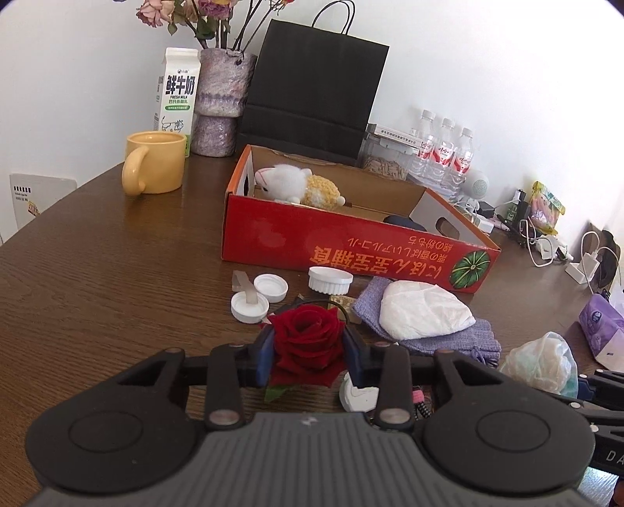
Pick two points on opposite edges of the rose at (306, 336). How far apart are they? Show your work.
Real span ≈ 4.0 cm
Opposite edges: (306, 304), (308, 384)
Span in the image = √((308 - 306)² + (384 - 304)²) = 80 px
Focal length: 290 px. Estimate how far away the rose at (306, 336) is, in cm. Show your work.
Depth = focal length × real span / span in the image = 290 × 4.0 / 80 = 14.5 cm
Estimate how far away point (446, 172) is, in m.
0.672
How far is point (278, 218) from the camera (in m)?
0.256
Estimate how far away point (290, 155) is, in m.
0.442
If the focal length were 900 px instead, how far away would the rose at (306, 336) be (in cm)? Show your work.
Depth = focal length × real span / span in the image = 900 × 4.0 / 80 = 45.0 cm
